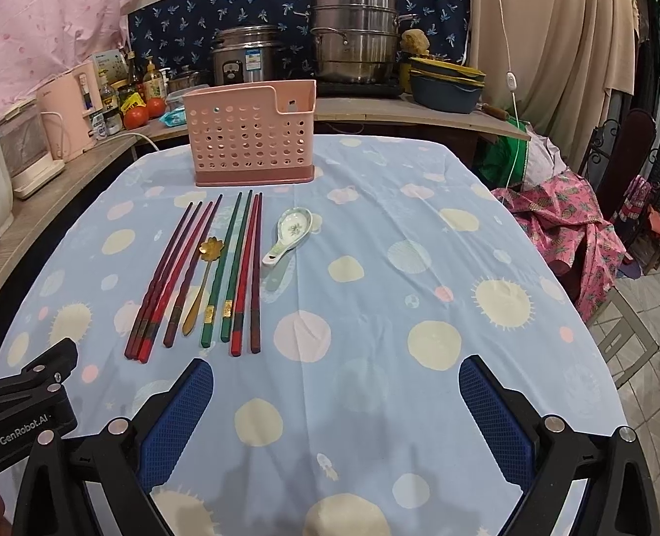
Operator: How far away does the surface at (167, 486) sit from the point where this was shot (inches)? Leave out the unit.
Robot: 5.5
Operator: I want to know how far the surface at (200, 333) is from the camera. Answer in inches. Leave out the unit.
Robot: 9.3
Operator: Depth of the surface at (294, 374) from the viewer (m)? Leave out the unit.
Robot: 0.211
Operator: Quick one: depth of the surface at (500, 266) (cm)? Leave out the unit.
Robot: 29.8
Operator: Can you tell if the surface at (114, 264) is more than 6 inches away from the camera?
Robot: Yes.
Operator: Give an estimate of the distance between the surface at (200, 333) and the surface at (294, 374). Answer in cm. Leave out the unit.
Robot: 9.1
